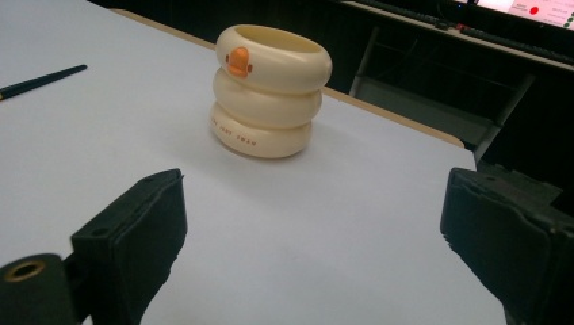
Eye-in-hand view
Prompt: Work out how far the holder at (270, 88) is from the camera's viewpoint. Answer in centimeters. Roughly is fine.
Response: 23 centimeters

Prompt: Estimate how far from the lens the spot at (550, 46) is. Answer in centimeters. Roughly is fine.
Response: 130 centimeters

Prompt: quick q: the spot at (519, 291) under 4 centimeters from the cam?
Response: no

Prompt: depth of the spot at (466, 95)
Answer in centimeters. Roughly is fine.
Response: 157 centimeters

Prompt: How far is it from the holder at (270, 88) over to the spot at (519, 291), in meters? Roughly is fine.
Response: 0.20 meters

